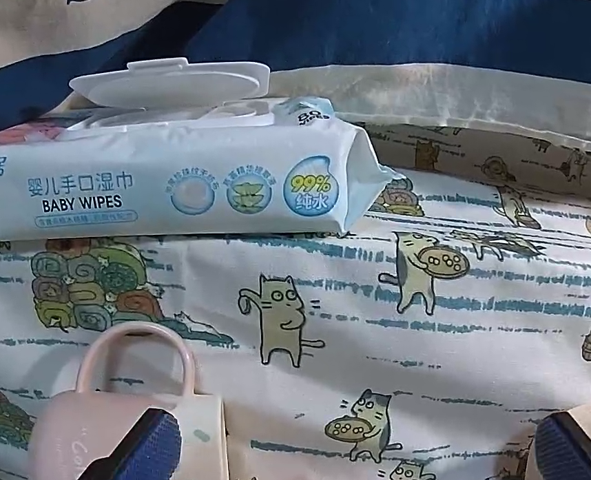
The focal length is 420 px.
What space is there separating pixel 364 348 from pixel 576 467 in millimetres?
133

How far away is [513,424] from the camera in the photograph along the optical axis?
21.7 centimetres

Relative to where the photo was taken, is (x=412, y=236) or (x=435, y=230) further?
(x=435, y=230)

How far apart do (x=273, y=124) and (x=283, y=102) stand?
0.06m

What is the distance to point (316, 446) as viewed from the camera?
0.719 feet

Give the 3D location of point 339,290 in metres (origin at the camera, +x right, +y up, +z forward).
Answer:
(0.021, -0.024, 0.194)

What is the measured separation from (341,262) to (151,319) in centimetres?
9.9

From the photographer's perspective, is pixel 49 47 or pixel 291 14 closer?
pixel 49 47

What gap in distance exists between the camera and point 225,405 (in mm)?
213

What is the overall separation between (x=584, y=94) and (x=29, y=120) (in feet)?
1.10

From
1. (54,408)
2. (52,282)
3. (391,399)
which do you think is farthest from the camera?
(391,399)

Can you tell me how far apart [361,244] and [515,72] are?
0.524ft

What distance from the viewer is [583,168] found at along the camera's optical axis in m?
0.34

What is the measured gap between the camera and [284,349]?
0.21 meters

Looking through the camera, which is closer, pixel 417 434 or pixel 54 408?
pixel 54 408

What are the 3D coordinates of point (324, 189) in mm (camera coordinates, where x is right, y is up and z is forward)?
(12, 22, 179)

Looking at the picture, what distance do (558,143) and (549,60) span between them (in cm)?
5.6

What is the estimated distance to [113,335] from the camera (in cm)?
18.6

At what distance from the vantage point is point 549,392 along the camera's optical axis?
0.683 feet

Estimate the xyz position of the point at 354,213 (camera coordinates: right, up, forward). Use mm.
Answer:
(27, 12, 191)

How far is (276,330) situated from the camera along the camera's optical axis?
0.660 feet

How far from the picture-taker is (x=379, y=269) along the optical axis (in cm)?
19.3

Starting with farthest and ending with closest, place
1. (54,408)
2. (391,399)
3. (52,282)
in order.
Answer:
(391,399)
(52,282)
(54,408)
